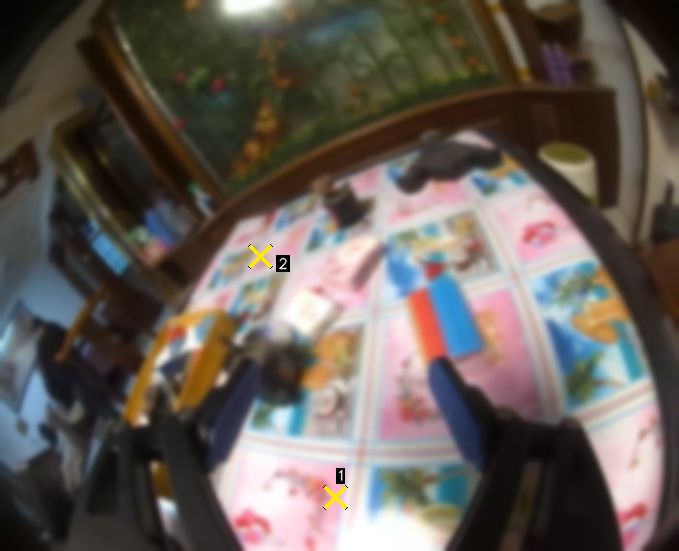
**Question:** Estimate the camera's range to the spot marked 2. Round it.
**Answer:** 56 centimeters

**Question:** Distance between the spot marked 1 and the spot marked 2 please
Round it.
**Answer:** 49 centimeters

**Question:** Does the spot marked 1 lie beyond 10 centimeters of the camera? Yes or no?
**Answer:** Yes

